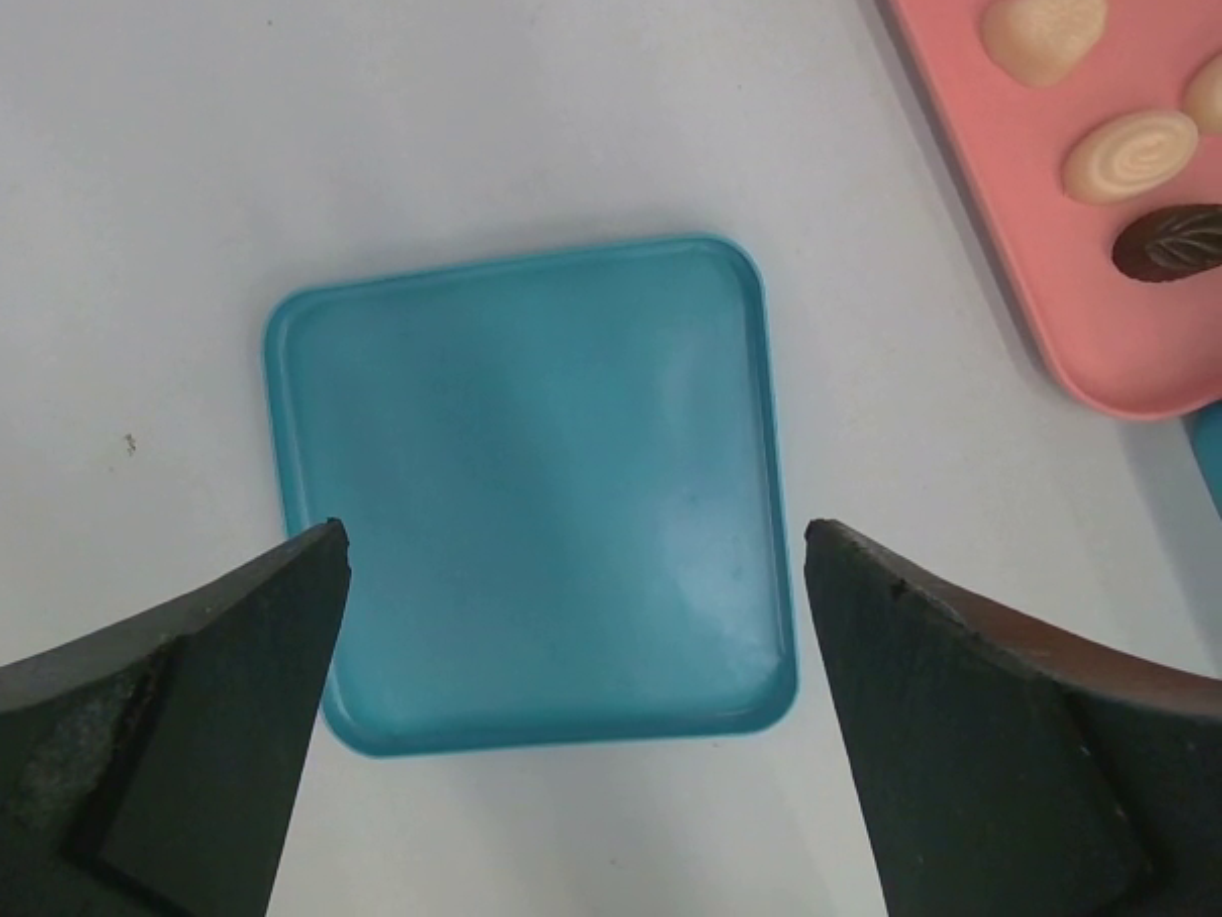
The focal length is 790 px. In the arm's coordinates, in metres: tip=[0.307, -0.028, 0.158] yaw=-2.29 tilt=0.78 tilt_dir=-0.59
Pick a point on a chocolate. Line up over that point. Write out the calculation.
Chocolate: at (1166, 245)
Spot straight below the gripper: (626, 441)
Gap right in the picture ≈ 0.176 m
Gap up in the picture ≈ 0.068 m
Picture right, in the arm's axes = (cos(yaw), sin(yaw)) = (cos(-2.29), sin(-2.29)) = (-0.659, -0.752)
Picture up, in the arm's axes = (-sin(yaw), cos(yaw)) = (0.752, -0.659)
Move = gap right · picture right + gap up · picture up = 0.176 · (-0.659, -0.752) + 0.068 · (0.752, -0.659) = (-0.065, -0.177) m
Goal = tip + move = (0.307, -0.028) + (-0.065, -0.177) = (0.242, -0.205) m
Distance to move = √((-0.065)² + (-0.177)²) = 0.189 m
Already lined up (within 0.02 m)? 0.189 ≥ 0.02, so no
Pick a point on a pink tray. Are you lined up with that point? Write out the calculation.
Pink tray: at (1130, 346)
Spot straight below the gripper: (626, 441)
Gap right in the picture ≈ 0.174 m
Gap up in the picture ≈ 0.034 m
Picture right, in the arm's axes = (cos(yaw), sin(yaw)) = (cos(-2.29), sin(-2.29)) = (-0.659, -0.752)
Picture up, in the arm's axes = (-sin(yaw), cos(yaw)) = (0.752, -0.659)
Move = gap right · picture right + gap up · picture up = 0.174 · (-0.659, -0.752) + 0.034 · (0.752, -0.659) = (-0.089, -0.153) m
Goal = tip + move = (0.307, -0.028) + (-0.089, -0.153) = (0.218, -0.181) m
Distance to move = √((-0.089)² + (-0.153)²) = 0.177 m
Lined up (within 0.02 m)? 0.177 ≥ 0.02, so no
